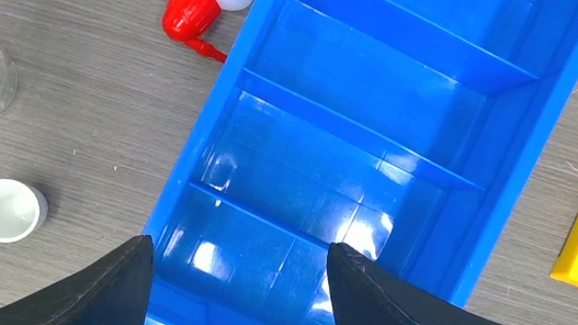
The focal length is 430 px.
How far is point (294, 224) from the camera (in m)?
0.34
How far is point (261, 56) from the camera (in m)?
0.33
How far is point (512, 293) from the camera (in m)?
0.35
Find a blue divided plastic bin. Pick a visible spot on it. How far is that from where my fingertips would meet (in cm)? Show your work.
Where the fingertips would meet: at (238, 253), depth ~ 14.9 cm
Blue divided plastic bin: at (377, 119), depth ~ 33.9 cm
Forward = object depth - fingertip depth = 33.9 - 14.9 = 19.0 cm
Right of the fingertips ~ 10.7 cm
Down from the fingertips ~ -8.3 cm
Total distance = sqrt(forward**2 + right**2 + down**2) = sqrt(19.0**2 + 10.7**2 + (-8.3)**2) = 23.3 cm
